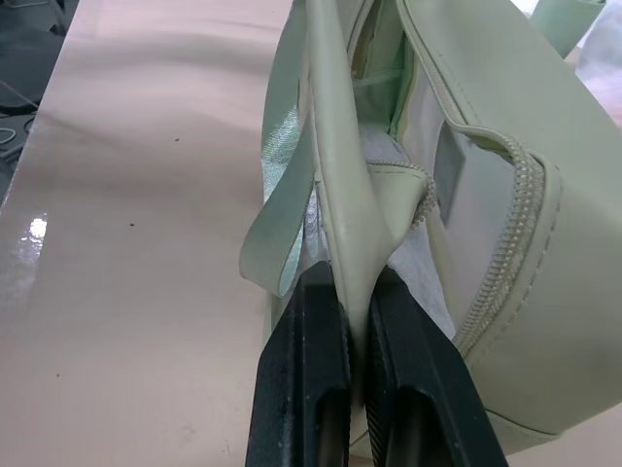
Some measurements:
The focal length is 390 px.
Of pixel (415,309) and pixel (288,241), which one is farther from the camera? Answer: pixel (288,241)
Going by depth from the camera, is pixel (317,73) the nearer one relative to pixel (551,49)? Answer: yes
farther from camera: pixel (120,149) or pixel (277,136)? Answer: pixel (120,149)
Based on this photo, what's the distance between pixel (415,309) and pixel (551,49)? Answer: 106 mm
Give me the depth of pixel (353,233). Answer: 73 mm
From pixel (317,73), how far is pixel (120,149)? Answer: 241 mm
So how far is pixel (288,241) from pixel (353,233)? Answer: 49 mm
